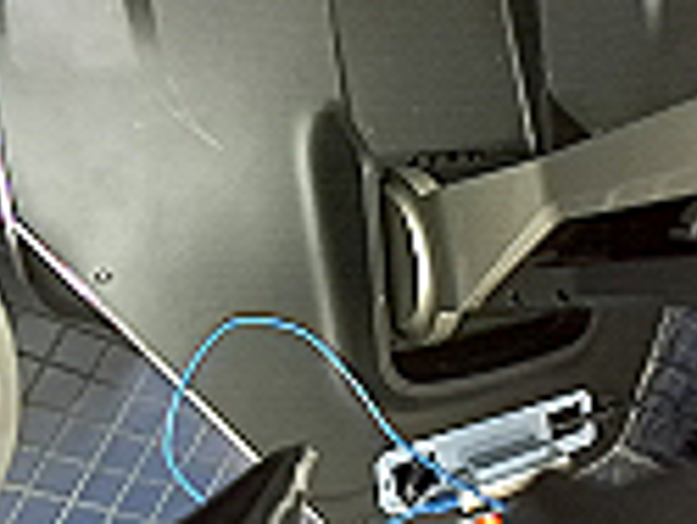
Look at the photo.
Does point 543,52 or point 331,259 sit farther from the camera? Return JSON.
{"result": "point 543,52"}
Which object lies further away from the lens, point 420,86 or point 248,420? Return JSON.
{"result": "point 420,86"}
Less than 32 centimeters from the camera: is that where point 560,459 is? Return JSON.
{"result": false}
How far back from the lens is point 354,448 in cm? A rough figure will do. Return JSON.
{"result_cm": 40}
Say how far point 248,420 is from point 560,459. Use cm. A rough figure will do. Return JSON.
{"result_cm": 29}
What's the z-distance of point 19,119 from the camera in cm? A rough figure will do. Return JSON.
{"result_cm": 33}
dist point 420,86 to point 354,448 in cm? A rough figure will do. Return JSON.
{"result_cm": 32}
